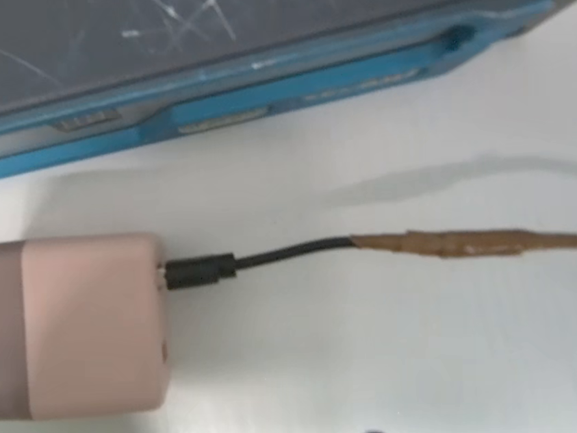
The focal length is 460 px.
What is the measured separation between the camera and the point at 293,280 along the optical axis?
0.14 metres

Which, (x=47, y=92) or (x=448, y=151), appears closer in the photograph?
(x=47, y=92)

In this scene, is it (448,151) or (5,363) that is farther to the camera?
(448,151)

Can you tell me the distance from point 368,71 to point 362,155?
0.03 metres

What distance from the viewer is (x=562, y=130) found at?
0.482 feet

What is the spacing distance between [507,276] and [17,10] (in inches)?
5.45

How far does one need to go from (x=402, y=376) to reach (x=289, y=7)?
0.10 meters

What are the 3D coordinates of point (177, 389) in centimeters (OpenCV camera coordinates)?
(-3.2, 4.6, 13.1)

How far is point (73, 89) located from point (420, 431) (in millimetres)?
122

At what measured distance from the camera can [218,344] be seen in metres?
0.13

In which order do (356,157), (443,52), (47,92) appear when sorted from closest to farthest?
(47,92)
(443,52)
(356,157)

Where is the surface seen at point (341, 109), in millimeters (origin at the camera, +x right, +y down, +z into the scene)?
(13, -29, 139)

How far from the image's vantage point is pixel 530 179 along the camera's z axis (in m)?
0.15

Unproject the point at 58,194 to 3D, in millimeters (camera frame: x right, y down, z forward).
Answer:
(-69, -6, 127)

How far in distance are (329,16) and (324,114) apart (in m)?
0.04

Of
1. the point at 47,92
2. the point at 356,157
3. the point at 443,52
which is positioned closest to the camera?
the point at 47,92

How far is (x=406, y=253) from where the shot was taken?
5.53 inches

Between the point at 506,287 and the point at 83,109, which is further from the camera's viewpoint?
the point at 506,287

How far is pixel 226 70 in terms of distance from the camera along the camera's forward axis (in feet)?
0.30

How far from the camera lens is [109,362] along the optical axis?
10.4 cm

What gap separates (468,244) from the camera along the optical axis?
0.466 feet

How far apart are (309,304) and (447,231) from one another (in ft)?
0.14

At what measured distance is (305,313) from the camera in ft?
0.45
